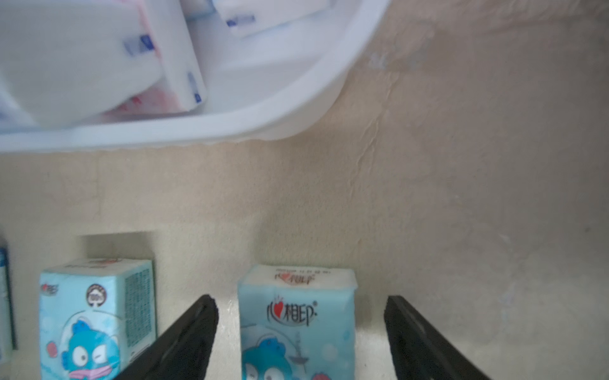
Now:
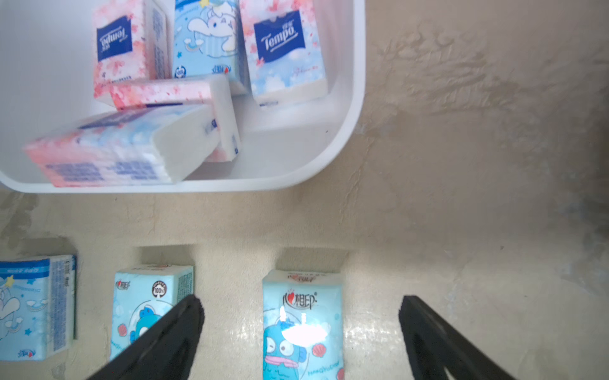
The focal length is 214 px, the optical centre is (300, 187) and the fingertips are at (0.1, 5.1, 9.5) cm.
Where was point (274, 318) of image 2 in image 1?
[256, 337]
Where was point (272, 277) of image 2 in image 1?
[253, 278]
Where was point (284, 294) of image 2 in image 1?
[270, 303]
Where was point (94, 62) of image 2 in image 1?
out of view
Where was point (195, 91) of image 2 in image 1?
out of view
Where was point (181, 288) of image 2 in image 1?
[131, 291]
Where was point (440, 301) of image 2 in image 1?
[490, 305]
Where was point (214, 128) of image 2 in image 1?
[148, 51]
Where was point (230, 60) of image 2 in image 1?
out of view
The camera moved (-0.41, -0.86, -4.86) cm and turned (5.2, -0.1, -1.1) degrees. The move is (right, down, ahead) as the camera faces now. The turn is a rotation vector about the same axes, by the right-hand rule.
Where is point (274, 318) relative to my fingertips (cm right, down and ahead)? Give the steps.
Match in image 1: (256, 337)
Lens distortion: small
Corrected for the turn = (256, 337) rotated by (-5.2, 0.1, 1.1) degrees = (250, 367)
Disparity in y = 367 − 318 = 49 px
Pixels from centre = 367 − 187 = 180 px
Depth = (focal length × move down − pixels from centre × move ahead) ÷ disparity = (214 × (-0.86) − 180 × (-4.86)) ÷ 49 = (-184.04 − (-874.8)) ÷ 49 = 690.76 ÷ 49 = 14.1 cm
Right of the camera ≈ -1.7 cm
Down from the camera ≈ 8.0 cm
Offset = (right, down, depth) − fingertips = (-1.7, 8.0, 14.1) − (0.1, 5.1, 9.5) = (-1.8, 2.9, 4.6) cm
Between the fingers? no
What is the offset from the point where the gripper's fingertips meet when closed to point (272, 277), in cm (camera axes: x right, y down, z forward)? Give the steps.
Match in image 1: (253, 278)
Lens distortion: small
Corrected for the turn = (253, 278) rotated by (-5.2, 0.1, 1.1) degrees = (249, 301)
Disparity in y = 301 − 277 = 24 px
Pixels from centre = 301 − 187 = 114 px
Depth = (focal length × move down − pixels from centre × move ahead) ÷ disparity = (214 × (-0.86) − 114 × (-4.86)) ÷ 24 = (-184.04 − (-554.04)) ÷ 24 = 370 ÷ 24 = 15.4 cm
Right of the camera ≈ -2.1 cm
Down from the camera ≈ 6.0 cm
Offset = (right, down, depth) − fingertips = (-2.1, 6.0, 15.4) − (0.1, 5.1, 9.5) = (-2.2, 0.9, 5.9) cm
Between the fingers? no
